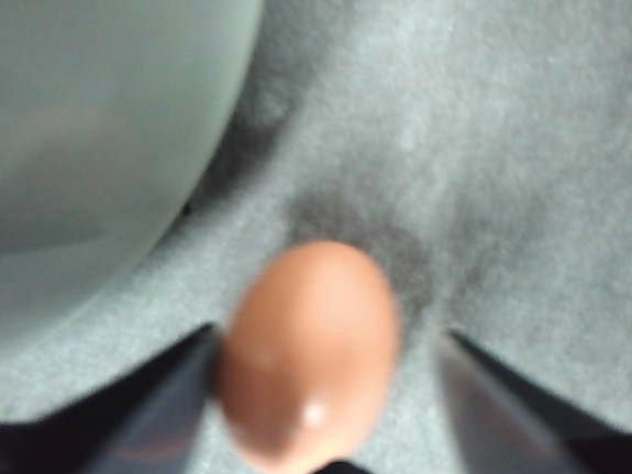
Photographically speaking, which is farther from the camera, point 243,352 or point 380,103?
point 380,103

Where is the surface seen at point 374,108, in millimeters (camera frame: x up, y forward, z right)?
(37, 142, 17)

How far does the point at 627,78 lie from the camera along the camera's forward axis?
130 mm

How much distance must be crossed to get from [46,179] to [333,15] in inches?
3.59

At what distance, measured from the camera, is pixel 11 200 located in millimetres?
92

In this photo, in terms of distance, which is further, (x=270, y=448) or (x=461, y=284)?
(x=461, y=284)

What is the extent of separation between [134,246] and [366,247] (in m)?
0.063

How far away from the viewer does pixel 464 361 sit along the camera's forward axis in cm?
11.0

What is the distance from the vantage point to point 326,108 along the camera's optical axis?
14.5 centimetres

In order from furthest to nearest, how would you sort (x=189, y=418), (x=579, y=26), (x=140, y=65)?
(x=579, y=26) → (x=189, y=418) → (x=140, y=65)

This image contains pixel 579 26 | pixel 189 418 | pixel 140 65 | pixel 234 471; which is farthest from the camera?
pixel 234 471

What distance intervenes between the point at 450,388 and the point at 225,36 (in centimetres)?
9.4

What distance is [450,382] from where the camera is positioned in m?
0.118

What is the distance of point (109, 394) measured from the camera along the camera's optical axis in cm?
8.9

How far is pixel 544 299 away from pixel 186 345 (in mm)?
96

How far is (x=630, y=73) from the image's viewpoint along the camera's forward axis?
13.0cm

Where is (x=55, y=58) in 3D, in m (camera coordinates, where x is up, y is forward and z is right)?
(0.031, 0.089, -0.045)

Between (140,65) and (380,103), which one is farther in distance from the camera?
(380,103)

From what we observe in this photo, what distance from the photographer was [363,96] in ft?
0.468

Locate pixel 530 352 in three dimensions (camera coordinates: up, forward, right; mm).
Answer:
(-32, 137, 60)

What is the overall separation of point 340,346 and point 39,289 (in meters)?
0.063

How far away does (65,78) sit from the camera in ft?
0.292

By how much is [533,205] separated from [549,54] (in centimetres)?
4.1
